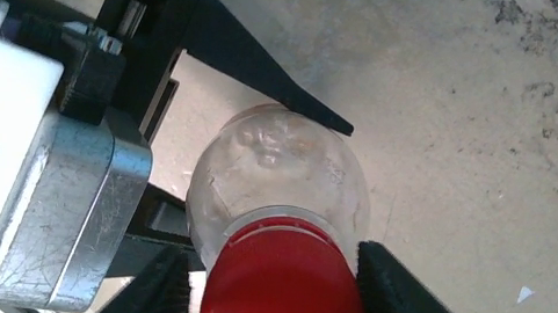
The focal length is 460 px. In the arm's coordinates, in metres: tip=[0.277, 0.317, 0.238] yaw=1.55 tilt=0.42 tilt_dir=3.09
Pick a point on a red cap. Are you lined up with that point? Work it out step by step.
Red cap: at (281, 312)
Spot straight below the gripper: (274, 266)
Gap right in the image ≈ 0.001 m
Gap up in the image ≈ 0.000 m
Image right, in the arm's axes = (cos(yaw), sin(yaw)) = (cos(1.55), sin(1.55)) = (0.021, 1.000)
Image up, in the arm's axes = (-sin(yaw), cos(yaw)) = (-1.000, 0.021)
Move = gap right * image right + gap up * image up = 0.001 * (0.021, 1.000) + 0.000 * (-1.000, 0.021) = (0.000, 0.001) m
New position = tip + move = (0.277, 0.317) + (0.000, 0.001) = (0.277, 0.318) m
Length of the move = sqrt(0.000^2 + 0.001^2) = 0.001 m
Lined up (within 0.02 m)? 0.001 < 0.02, so yes
